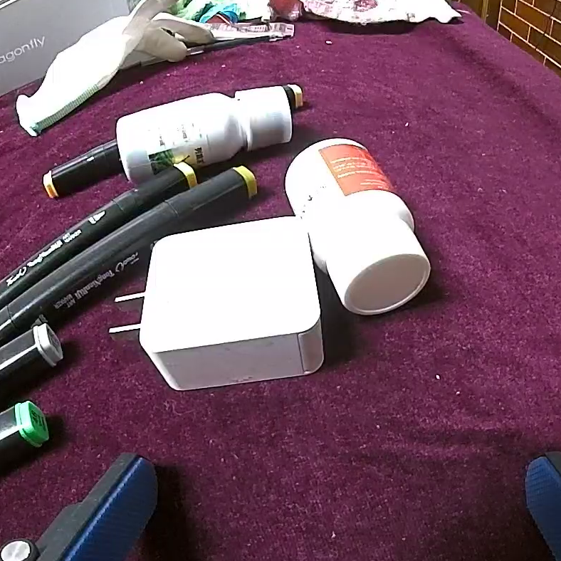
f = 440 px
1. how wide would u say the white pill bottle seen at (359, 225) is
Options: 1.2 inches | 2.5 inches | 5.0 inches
1.2 inches
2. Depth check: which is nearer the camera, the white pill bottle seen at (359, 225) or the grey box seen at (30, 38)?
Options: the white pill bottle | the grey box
the white pill bottle
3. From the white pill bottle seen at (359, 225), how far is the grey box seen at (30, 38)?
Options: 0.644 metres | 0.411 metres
0.411 metres
